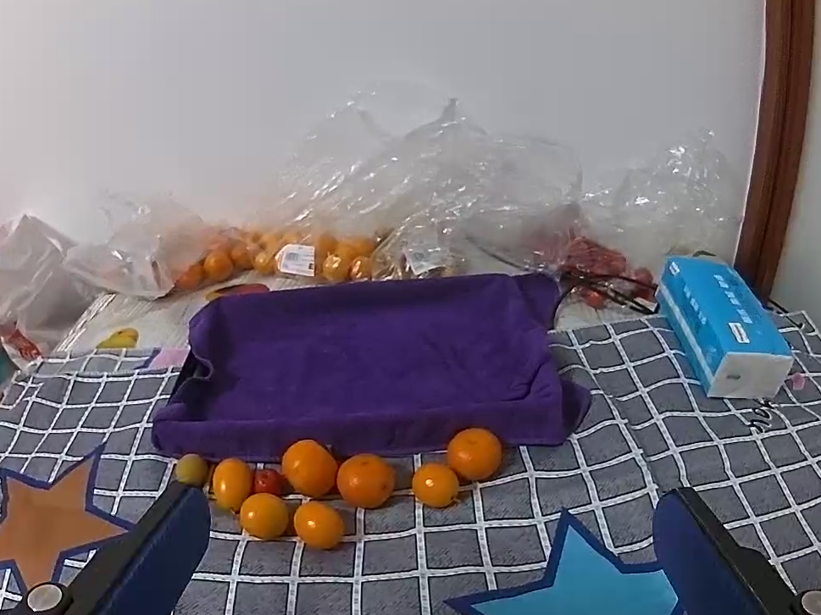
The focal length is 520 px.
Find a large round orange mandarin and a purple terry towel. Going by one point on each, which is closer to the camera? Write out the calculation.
Large round orange mandarin: at (311, 471), depth ~ 35.5 cm
Purple terry towel: at (381, 368), depth ~ 48.7 cm
Depths: 35.5 < 48.7
Closer: large round orange mandarin
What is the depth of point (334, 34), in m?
0.562
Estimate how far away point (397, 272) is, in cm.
59.9
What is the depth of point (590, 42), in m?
0.559
